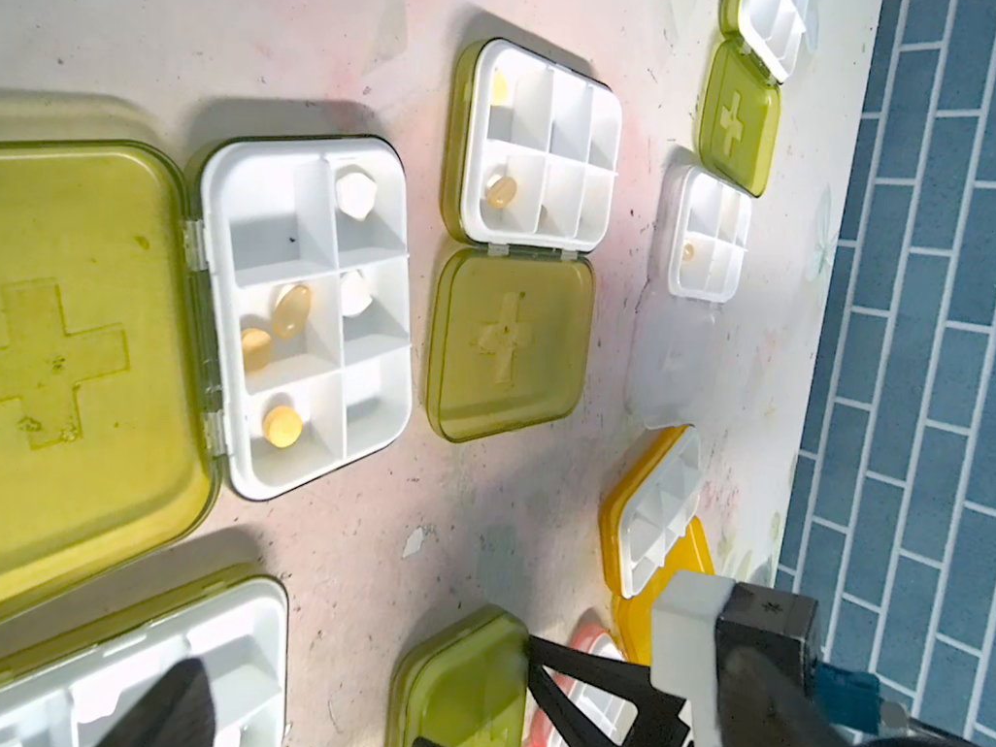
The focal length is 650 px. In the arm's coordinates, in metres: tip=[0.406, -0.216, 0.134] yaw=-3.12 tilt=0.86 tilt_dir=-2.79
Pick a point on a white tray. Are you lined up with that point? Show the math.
White tray: at (283, 239)
Going straight down, the gripper lands at: (142, 432)
Gap right in the image ~ 0.036 m
Gap up in the image ~ 0.045 m
Image right, in the arm's axes = (cos(yaw), sin(yaw)) = (cos(-3.12), sin(-3.12)) = (-1.000, -0.022)
Image up, in the arm's axes = (-sin(yaw), cos(yaw)) = (0.022, -1.000)
Move = gap right * image right + gap up * image up = 0.036 * (-1.000, -0.022) + 0.045 * (0.022, -1.000) = (-0.035, -0.046) m
Target = tip + move = (0.406, -0.216) + (-0.035, -0.046) = (0.371, -0.262) m
Distance to move = sqrt((-0.035)**2 + (-0.046)**2) = 0.058 m
Lined up (within 0.02 m)? 0.058 >= 0.02, so no
